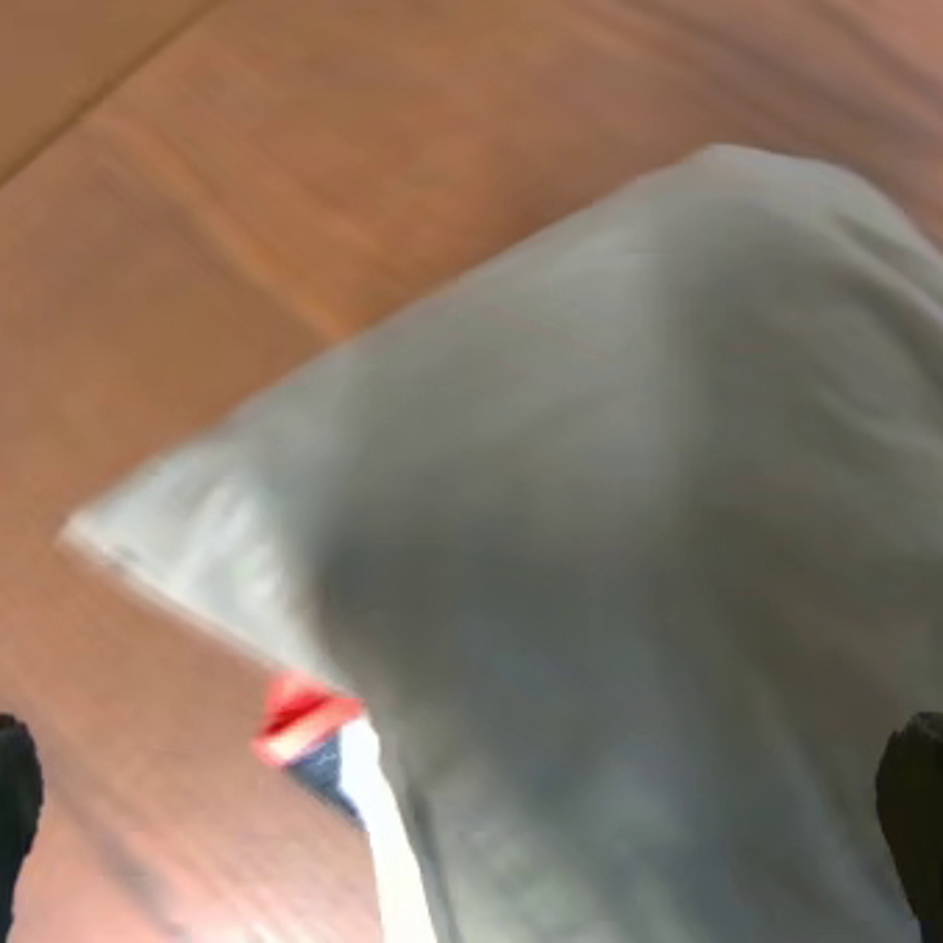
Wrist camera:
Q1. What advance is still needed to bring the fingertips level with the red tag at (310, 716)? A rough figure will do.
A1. 7 inches

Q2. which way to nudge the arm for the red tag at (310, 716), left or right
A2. Left

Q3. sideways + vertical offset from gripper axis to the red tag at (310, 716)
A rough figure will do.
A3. Left 2 inches and down 6 inches

